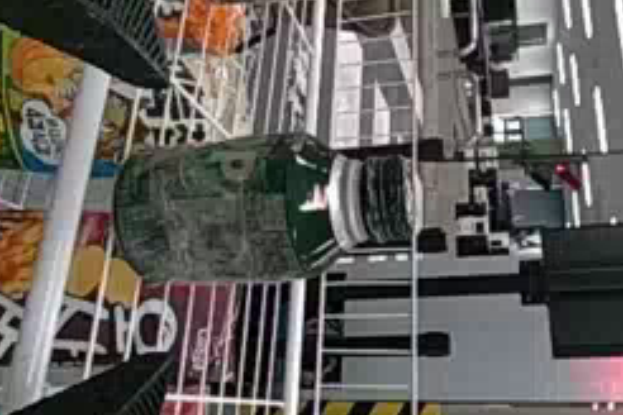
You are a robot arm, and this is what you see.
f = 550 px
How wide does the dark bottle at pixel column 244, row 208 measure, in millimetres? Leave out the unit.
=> 62
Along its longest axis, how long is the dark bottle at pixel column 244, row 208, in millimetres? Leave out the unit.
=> 133
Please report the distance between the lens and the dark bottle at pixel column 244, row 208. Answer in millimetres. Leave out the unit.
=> 229
